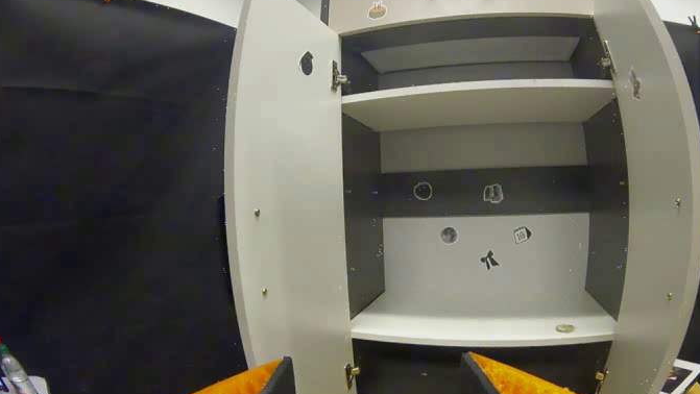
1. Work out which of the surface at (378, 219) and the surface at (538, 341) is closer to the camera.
the surface at (538, 341)
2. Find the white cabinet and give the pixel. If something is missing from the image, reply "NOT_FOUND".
(482, 147)
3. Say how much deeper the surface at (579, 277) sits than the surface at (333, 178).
107 mm
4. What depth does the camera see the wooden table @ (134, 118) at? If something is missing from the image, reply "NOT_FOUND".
NOT_FOUND
